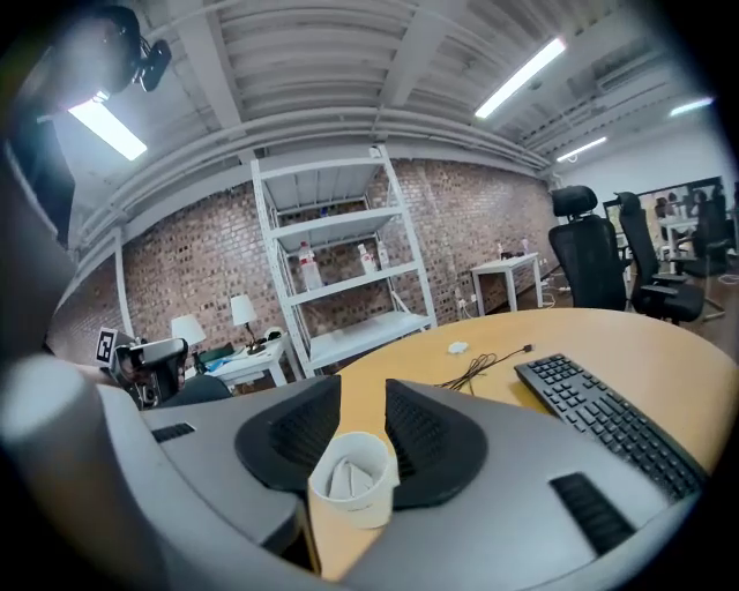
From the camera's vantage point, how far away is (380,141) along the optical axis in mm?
1649

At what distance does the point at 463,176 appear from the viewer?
201.6 centimetres

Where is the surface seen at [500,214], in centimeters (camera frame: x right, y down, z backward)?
(204.0, -124.6, -219.4)

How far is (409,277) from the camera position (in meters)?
1.815

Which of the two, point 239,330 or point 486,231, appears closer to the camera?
point 239,330

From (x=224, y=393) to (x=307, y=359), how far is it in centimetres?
51.2

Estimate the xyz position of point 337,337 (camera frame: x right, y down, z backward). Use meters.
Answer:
(-0.248, 0.343, -1.338)

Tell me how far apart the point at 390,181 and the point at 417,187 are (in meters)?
0.965

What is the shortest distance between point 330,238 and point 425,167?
1601 mm

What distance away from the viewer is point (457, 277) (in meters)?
1.972

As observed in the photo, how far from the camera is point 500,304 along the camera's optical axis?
7.093 ft

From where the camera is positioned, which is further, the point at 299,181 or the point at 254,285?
the point at 254,285

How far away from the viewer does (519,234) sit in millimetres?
2312

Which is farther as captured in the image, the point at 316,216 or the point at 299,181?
the point at 316,216

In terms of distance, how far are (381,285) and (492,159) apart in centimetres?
293.7

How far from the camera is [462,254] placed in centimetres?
199.0

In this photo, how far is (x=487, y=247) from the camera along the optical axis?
210.9cm

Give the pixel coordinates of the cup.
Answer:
(367, 500)
